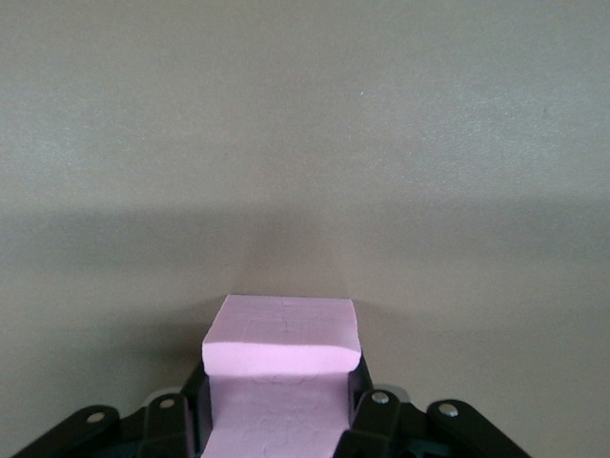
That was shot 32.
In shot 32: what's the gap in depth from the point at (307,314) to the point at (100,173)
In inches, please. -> 1.0 inches
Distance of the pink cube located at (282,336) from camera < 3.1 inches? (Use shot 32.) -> no
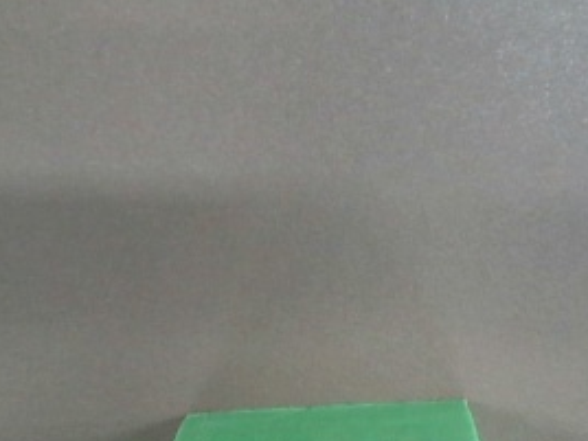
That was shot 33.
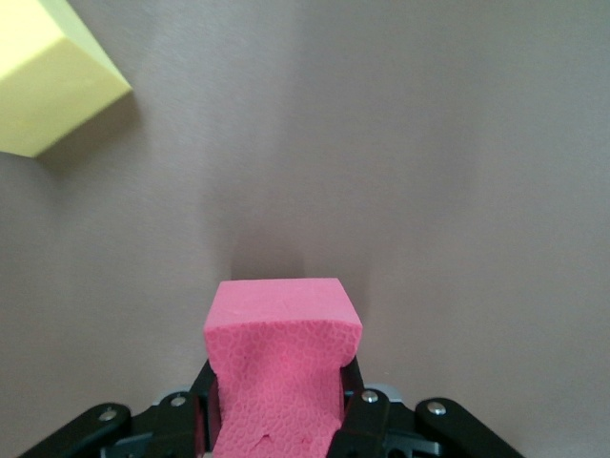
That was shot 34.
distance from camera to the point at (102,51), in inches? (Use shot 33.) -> 6.9 inches
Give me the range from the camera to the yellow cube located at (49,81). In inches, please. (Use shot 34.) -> 5.5 inches
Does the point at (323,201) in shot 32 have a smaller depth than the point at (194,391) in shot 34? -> no
